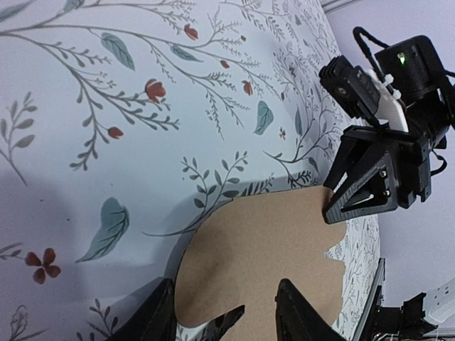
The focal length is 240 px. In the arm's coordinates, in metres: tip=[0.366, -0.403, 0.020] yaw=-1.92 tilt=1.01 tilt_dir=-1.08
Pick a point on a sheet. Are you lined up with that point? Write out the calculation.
Sheet: at (149, 113)
Where the gripper would land if lowered vertically: (202, 286)
Gap right in the picture ≈ -0.030 m
Gap up in the picture ≈ 0.077 m
Picture right, in the arm's axes = (cos(yaw), sin(yaw)) = (cos(-1.92), sin(-1.92)) = (-0.342, -0.940)
Picture up, in the arm's axes = (-sin(yaw), cos(yaw)) = (0.940, -0.342)
Move = gap right × picture right + gap up × picture up = -0.030 × (-0.342, -0.940) + 0.077 × (0.940, -0.342) = (0.083, 0.002) m
Goal = tip + move = (0.366, -0.403) + (0.083, 0.002) = (0.449, -0.401) m
Distance to move = √(0.083² + 0.002²) = 0.083 m
Lined up (within 0.02 m)? 0.083 ≥ 0.02, so no
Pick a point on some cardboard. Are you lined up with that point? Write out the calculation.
Cardboard: at (261, 239)
Where the gripper would land if lowered vertically: (202, 286)
Gap right in the picture ≈ 0.040 m
Gap up in the picture ≈ 0.021 m
Picture right, in the arm's axes = (cos(yaw), sin(yaw)) = (cos(-1.92), sin(-1.92)) = (-0.342, -0.940)
Picture up, in the arm's axes = (-sin(yaw), cos(yaw)) = (0.940, -0.342)
Move = gap right × picture right + gap up × picture up = 0.040 × (-0.342, -0.940) + 0.021 × (0.940, -0.342) = (0.006, -0.045) m
Goal = tip + move = (0.366, -0.403) + (0.006, -0.045) = (0.372, -0.448) m
Distance to move = √(0.006² + (-0.045)²) = 0.045 m
Lined up (within 0.02 m)? 0.045 ≥ 0.02, so no
